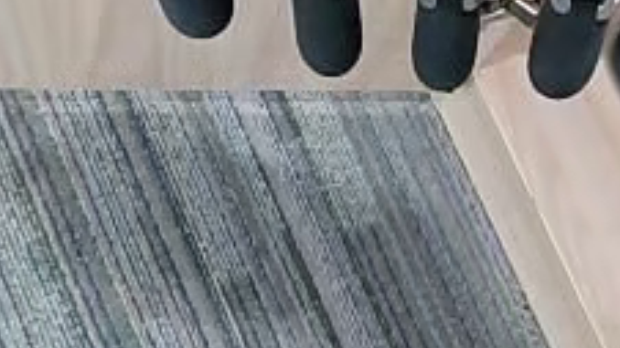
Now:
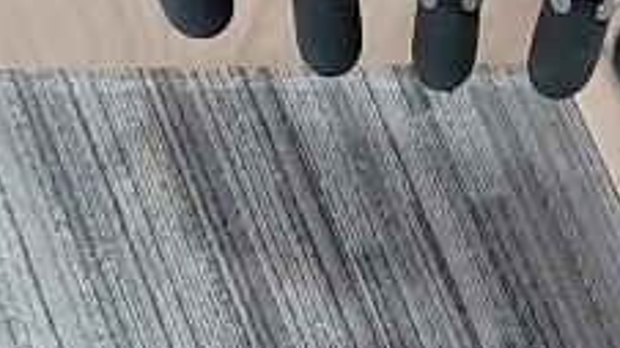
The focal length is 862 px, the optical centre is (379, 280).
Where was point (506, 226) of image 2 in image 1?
[379, 255]
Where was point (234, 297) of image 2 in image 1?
[90, 331]
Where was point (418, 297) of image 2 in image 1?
[289, 328]
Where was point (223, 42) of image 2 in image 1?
[72, 64]
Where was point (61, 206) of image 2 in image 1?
out of view
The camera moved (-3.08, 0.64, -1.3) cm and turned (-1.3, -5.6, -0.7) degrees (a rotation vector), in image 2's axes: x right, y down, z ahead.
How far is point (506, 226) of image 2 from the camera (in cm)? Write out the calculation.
Same point in image 1: (379, 255)
Lens distortion: small
Corrected for the turn = (379, 255) rotated by (1.3, 5.6, 0.7) degrees = (464, 236)
Parallax in x = 464 - 506 = -42 px
Pixels from centre = 464 - 379 = 85 px
Depth = (focal length * move right - pixels from centre * move ahead) / parallax = (862 * (-3.08) - 85 * (-1.3)) / (-42) = (-2654.96 - (-110.5)) / (-42) = -2544.46 / (-42) = 60.6 cm
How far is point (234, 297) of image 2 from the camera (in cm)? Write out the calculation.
Same point in image 1: (90, 331)
Lens distortion: small
Corrected for the turn = (90, 331) rotated by (1.3, 5.6, 0.7) degrees = (181, 307)
Parallax in x = 181 - 234 = -53 px
Pixels from centre = 181 - 379 = -198 px
Depth = (focal length * move right - pixels from centre * move ahead) / parallax = (862 * (-3.08) - (-198) * (-1.3)) / (-53) = (-2654.96 - 257.4) / (-53) = -2912.36 / (-53) = 55.0 cm
